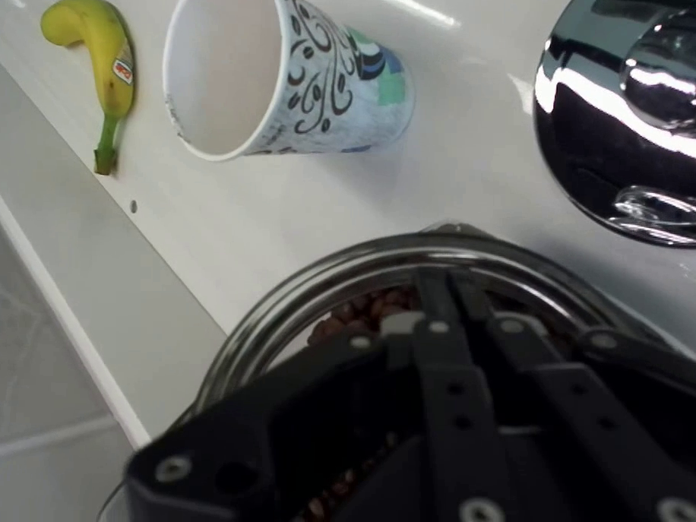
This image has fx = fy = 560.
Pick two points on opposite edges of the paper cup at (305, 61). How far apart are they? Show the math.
True span ≈ 12.3 cm
Edge pixels: (163, 71), (396, 55)
Span in pixels = √((396 - 163)² + (71 - 55)²) = 234 px
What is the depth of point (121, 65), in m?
0.51
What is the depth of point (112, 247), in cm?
50.4
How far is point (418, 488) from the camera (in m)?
0.08
